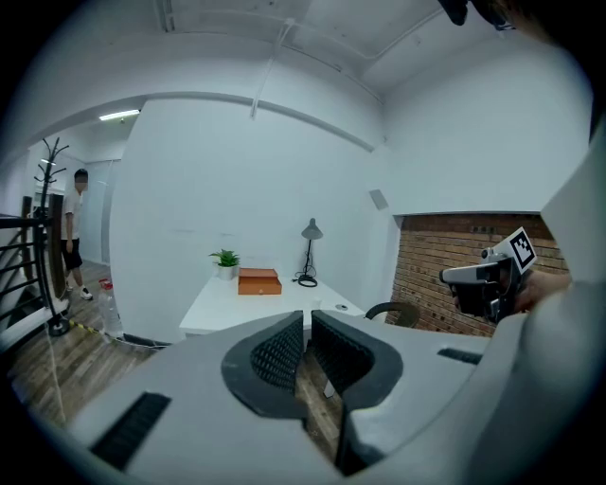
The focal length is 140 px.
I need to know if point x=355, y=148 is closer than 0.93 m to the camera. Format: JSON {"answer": false}
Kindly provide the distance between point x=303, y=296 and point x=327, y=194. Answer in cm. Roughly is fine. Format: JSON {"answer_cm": 87}
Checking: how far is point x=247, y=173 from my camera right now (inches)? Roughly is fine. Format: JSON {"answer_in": 38}
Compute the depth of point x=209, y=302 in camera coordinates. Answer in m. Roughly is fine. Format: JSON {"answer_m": 0.56}
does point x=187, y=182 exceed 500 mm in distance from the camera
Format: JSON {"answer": true}
